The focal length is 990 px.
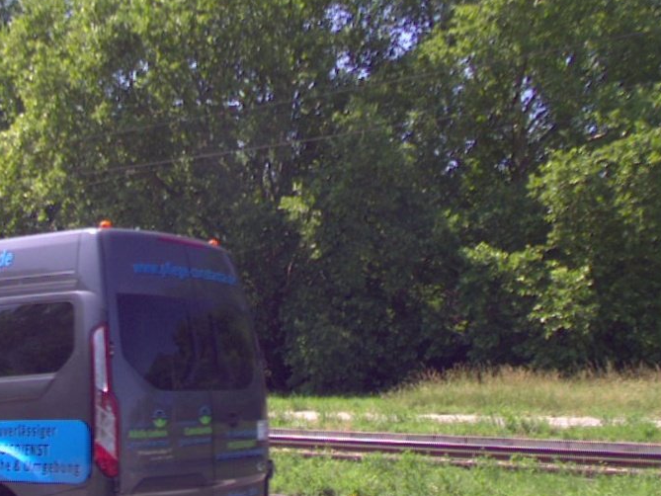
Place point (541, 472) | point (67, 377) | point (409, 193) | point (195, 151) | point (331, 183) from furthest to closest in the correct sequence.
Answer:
point (195, 151)
point (409, 193)
point (331, 183)
point (541, 472)
point (67, 377)

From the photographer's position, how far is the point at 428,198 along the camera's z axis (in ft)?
122

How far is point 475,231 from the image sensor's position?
42700 millimetres

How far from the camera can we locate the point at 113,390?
5.31m

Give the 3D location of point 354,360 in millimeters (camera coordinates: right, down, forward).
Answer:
(121, 620, 5653)

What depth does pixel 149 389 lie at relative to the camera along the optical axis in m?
5.20

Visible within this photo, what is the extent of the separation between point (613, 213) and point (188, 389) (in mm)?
31321

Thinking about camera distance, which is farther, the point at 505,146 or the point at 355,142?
the point at 505,146

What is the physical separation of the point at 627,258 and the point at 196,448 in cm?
3626

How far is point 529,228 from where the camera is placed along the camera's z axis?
117 feet

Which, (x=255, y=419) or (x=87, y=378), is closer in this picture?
(x=255, y=419)

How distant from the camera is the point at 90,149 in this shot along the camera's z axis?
33166 millimetres

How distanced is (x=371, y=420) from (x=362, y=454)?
201 mm

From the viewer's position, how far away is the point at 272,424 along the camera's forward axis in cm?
500

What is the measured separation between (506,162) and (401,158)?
529 inches

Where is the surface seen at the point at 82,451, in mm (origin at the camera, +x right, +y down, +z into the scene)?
(-1394, 1106, 5356)

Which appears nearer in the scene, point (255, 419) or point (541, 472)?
point (255, 419)

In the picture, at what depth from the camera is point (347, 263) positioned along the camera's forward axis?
5.96m

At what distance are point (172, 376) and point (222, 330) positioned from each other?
414mm

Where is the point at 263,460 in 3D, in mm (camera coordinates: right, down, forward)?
(-343, 1058, 5015)

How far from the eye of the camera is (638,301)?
117 ft

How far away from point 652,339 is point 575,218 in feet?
15.3

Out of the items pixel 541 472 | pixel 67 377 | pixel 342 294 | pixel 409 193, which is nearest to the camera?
pixel 67 377
